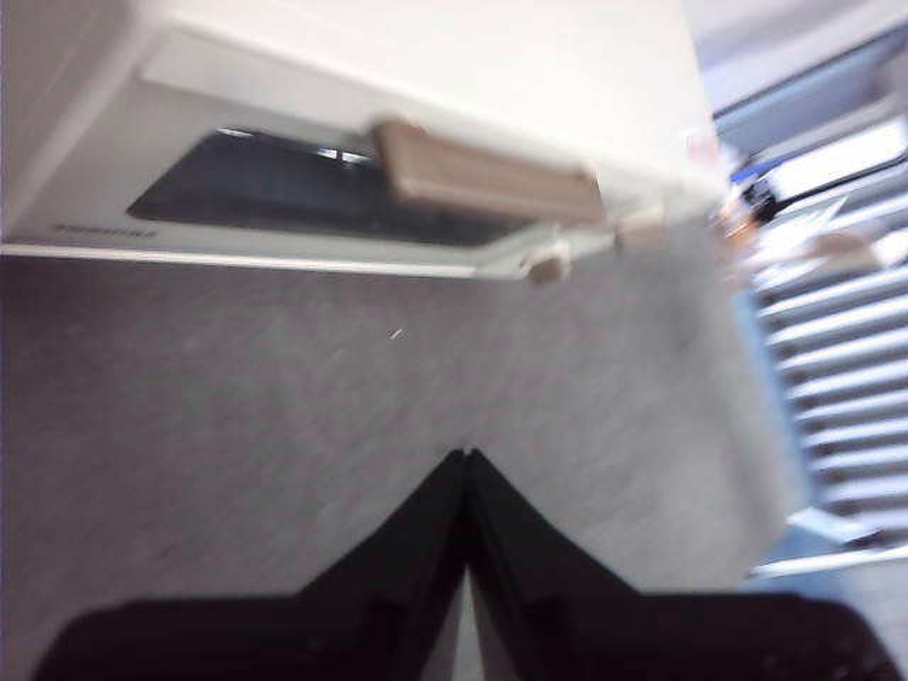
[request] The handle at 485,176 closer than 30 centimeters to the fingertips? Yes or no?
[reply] yes
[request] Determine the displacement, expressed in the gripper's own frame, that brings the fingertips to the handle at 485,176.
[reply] right: 0.7 centimeters, up: 4.4 centimeters and forward: 15.0 centimeters
